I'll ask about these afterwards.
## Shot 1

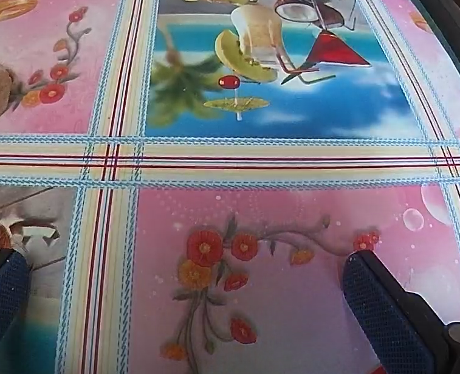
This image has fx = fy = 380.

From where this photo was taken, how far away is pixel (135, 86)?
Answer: 15.1 cm
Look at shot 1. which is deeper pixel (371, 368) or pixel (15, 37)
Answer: Pixel (15, 37)
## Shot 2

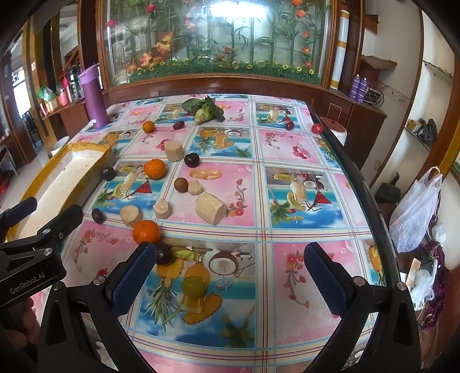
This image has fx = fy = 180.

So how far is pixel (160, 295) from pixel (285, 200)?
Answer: 21.2 cm
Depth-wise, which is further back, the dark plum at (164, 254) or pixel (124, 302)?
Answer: The dark plum at (164, 254)
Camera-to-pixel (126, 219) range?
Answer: 20.5 cm
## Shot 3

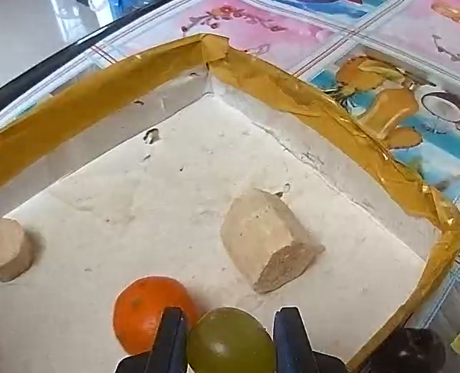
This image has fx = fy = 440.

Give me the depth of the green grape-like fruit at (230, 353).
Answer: 10.8 cm
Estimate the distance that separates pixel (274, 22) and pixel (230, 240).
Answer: 23.3 cm
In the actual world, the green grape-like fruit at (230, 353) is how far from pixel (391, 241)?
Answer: 11.5 cm
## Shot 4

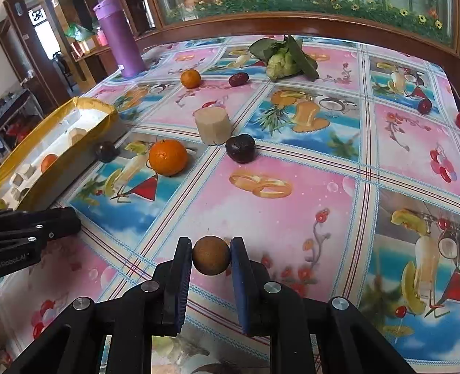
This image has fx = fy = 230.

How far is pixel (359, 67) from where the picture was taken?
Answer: 29.2 cm
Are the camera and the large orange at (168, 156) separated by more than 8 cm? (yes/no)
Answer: Yes
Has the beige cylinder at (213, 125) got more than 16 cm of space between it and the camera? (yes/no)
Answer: Yes
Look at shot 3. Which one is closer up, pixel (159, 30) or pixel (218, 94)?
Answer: Pixel (218, 94)
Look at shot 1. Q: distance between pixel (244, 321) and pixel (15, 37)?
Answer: 17.4 cm
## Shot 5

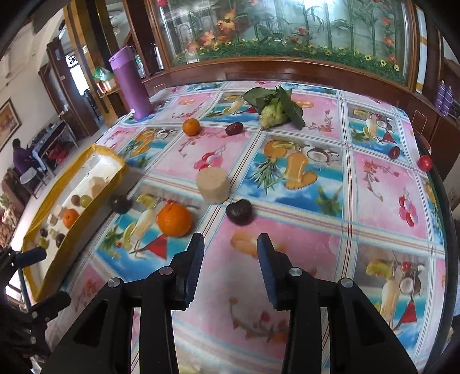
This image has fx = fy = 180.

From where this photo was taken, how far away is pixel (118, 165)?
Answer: 25.9 cm
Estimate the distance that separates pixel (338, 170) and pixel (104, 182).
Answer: 35.5 cm
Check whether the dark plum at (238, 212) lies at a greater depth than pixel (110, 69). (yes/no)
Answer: No
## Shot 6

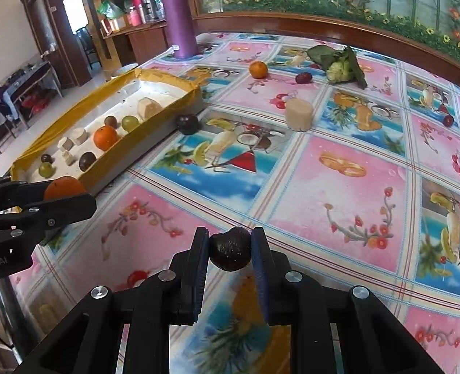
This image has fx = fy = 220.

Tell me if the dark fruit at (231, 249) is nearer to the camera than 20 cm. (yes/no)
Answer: Yes
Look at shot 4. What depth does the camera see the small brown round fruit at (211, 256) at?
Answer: 10.9 cm
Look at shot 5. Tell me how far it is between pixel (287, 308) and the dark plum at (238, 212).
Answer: 10.7 cm
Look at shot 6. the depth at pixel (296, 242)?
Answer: 17.0 cm
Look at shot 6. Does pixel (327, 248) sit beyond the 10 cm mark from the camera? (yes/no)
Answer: Yes
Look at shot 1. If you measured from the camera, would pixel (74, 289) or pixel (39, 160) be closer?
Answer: Pixel (74, 289)
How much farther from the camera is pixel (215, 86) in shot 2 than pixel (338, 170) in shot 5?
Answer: 90.8 cm
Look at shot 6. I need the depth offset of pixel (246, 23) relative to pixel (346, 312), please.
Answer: 100.8 cm
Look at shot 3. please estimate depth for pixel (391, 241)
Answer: 19.2 cm
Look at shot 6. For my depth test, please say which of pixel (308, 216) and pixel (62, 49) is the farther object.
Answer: Pixel (62, 49)
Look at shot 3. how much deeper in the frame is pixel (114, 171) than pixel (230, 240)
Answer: 5.7 cm
